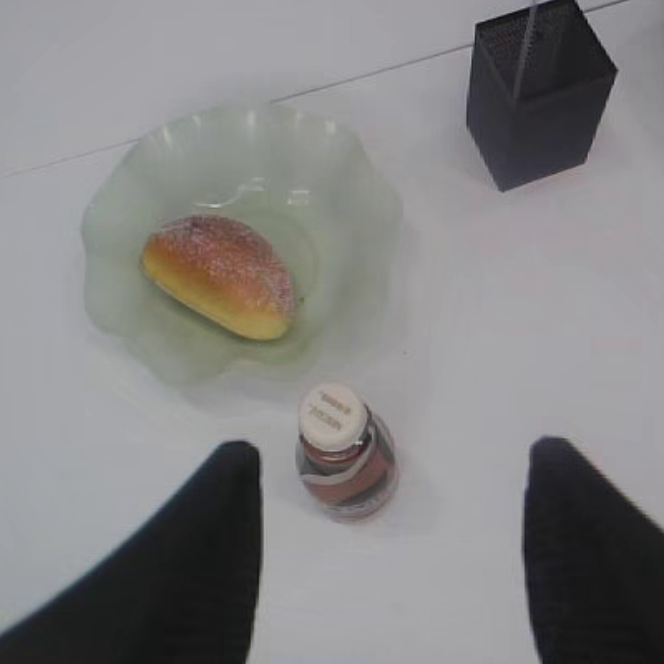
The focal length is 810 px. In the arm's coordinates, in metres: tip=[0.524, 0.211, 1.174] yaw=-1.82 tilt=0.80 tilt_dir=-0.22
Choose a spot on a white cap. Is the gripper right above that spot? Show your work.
White cap: pixel (334, 414)
Where the gripper would land: (404, 623)
Offset right in the picture ≈ -0.032 m
Offset up in the picture ≈ 0.084 m
Picture right, in the arm's axes = (cos(yaw), sin(yaw)) = (cos(-1.82), sin(-1.82)) = (-0.247, -0.969)
Picture up, in the arm's axes = (-sin(yaw), cos(yaw)) = (0.969, -0.247)
Move = offset right · picture right + offset up · picture up = -0.032 · (-0.247, -0.969) + 0.084 · (0.969, -0.247) = (0.089, 0.010) m
Goal = tip + move = (0.524, 0.211) + (0.089, 0.010) = (0.613, 0.221) m
Distance to move = √(0.089² + 0.010²) = 0.090 m
Lined up (within 0.02 m)? 0.090 ≥ 0.02, so no
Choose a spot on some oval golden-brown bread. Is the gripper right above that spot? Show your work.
Oval golden-brown bread: pixel (208, 261)
Where the gripper would land: (404, 623)
Offset right in the picture ≈ -0.127 m
Offset up in the picture ≈ 0.214 m
Picture right, in the arm's axes = (cos(yaw), sin(yaw)) = (cos(-1.82), sin(-1.82)) = (-0.247, -0.969)
Picture up, in the arm's axes = (-sin(yaw), cos(yaw)) = (0.969, -0.247)
Move = offset right · picture right + offset up · picture up = -0.127 · (-0.247, -0.969) + 0.214 · (0.969, -0.247) = (0.239, 0.070) m
Goal = tip + move = (0.524, 0.211) + (0.239, 0.070) = (0.763, 0.281) m
Distance to move = √(0.239² + 0.070²) = 0.249 m
Lined up (within 0.02 m)? 0.249 ≥ 0.02, so no
